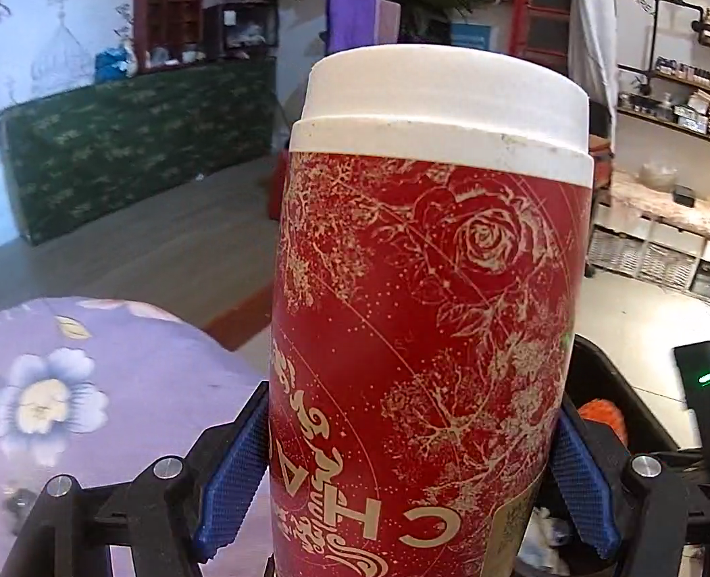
Between the point at <604, 251> and the point at <309, 403>, the nearer to the camera turns out to be the point at <309, 403>.
Of the two, the point at <224, 209> and the point at <273, 411>, the farther is the point at <224, 209>.
The range offset of the point at <132, 71> beyond the point at <540, 107> is 6.6 feet.
Relative to the camera, the point at <348, 8> sits at a depth of 4.0 feet.
